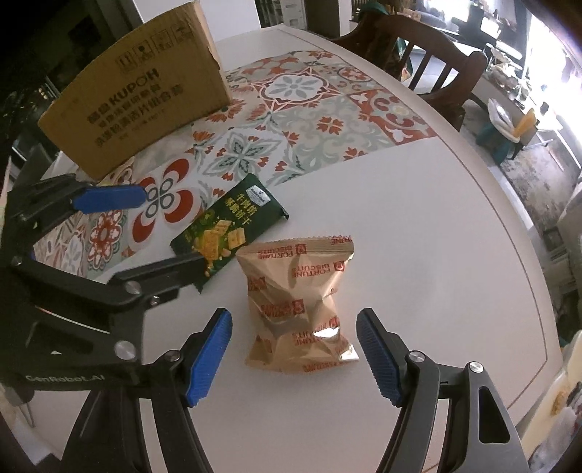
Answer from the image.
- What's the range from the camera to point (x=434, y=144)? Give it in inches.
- 6.8 in
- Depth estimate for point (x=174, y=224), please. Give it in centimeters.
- 17.4 cm
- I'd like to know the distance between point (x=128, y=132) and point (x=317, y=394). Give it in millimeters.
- 326 mm
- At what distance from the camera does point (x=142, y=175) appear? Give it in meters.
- 0.206 m
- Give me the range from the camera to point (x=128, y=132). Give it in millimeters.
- 189 mm
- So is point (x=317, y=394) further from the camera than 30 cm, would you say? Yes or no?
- no
